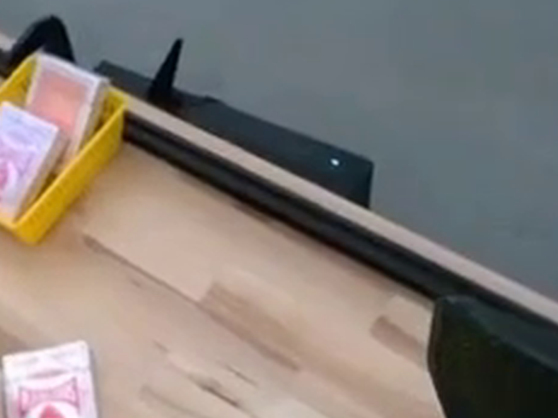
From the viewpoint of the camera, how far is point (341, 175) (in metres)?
1.10

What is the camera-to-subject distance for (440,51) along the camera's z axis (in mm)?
1909

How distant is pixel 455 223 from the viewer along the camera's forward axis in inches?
65.42

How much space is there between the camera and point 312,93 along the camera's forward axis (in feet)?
6.06

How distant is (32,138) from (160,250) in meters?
0.14

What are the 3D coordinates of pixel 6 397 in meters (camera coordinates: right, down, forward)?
(-0.198, 0.139, 0.552)

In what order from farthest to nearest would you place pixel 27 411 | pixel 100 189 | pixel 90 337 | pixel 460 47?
pixel 460 47, pixel 100 189, pixel 90 337, pixel 27 411

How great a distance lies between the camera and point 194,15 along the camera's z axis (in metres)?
1.99

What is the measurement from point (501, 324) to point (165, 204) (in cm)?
57.6

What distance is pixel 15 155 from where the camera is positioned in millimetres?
632

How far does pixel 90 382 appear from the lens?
0.56 meters

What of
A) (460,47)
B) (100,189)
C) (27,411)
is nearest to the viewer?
(27,411)

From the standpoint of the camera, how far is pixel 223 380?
1.914 ft

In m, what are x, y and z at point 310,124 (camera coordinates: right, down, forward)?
(0.060, -0.187, 1.798)

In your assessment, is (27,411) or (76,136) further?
(76,136)

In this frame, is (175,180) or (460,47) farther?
(460,47)

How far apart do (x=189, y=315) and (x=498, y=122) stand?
1.32 meters

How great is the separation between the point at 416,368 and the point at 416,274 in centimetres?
7.0

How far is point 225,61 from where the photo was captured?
1908 mm

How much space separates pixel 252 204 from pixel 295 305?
0.308 ft

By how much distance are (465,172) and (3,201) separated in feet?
4.12

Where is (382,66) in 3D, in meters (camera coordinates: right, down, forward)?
(0.224, -0.325, 1.889)

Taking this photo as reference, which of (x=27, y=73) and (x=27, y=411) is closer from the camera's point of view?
(x=27, y=411)
